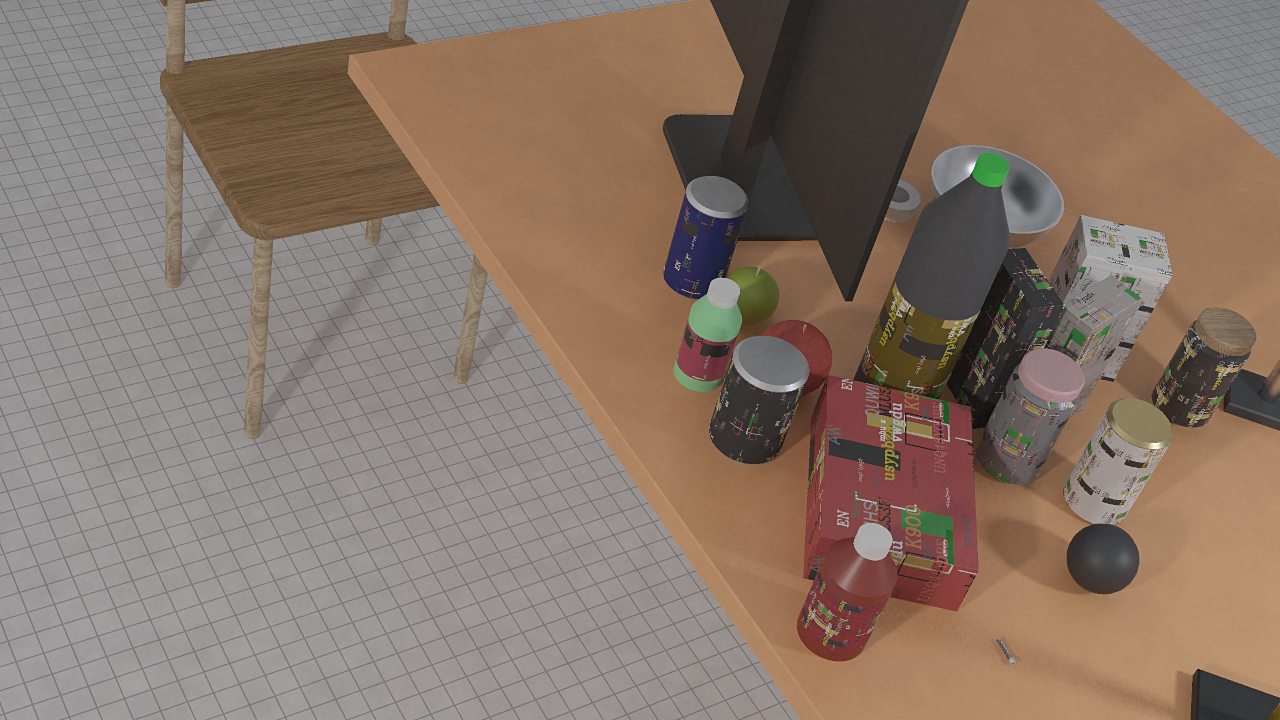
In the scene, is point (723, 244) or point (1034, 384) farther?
point (723, 244)

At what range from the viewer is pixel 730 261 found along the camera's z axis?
5.832ft

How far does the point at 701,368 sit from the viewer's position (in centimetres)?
167.3

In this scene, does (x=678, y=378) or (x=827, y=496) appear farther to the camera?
(x=678, y=378)

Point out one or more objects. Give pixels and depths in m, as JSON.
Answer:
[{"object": "can", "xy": [705, 235], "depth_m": 1.727}, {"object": "jar", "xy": [1030, 416], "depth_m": 1.619}]

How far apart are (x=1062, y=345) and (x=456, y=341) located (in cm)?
154.3

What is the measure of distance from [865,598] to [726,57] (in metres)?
0.923

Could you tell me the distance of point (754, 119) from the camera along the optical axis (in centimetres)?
186.3

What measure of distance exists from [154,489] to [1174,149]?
1.597 metres

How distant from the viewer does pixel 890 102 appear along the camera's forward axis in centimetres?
159.8

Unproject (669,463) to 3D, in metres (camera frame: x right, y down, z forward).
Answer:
(0.028, 0.099, 1.617)

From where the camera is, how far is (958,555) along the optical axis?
152.1 centimetres

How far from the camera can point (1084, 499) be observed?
165.6cm

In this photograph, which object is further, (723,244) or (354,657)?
(354,657)

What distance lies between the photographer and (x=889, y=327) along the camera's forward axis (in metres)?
1.647

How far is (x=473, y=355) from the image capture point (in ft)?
9.847

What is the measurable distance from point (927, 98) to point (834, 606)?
46.7 centimetres

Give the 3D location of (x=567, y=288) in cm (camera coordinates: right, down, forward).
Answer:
(-7.6, -7.5, 176.6)
